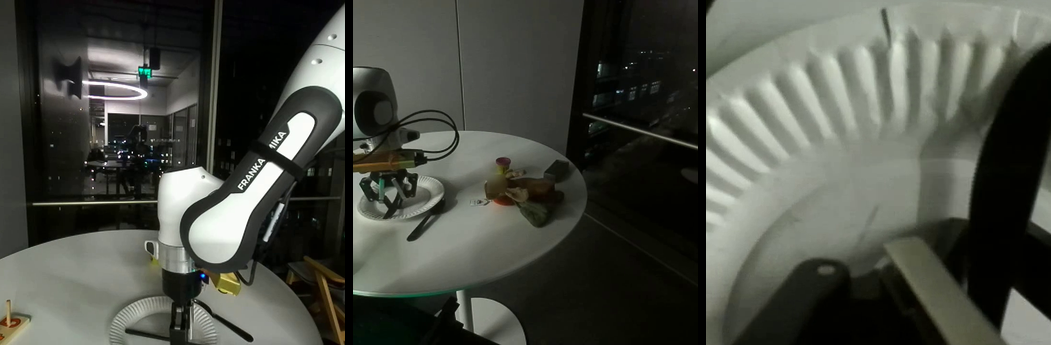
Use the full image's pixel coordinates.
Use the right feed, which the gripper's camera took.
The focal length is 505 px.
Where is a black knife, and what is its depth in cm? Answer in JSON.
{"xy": [1021, 124], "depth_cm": 13.7}
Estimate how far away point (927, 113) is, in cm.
14.3
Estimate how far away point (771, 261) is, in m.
0.161
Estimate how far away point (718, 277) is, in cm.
16.0
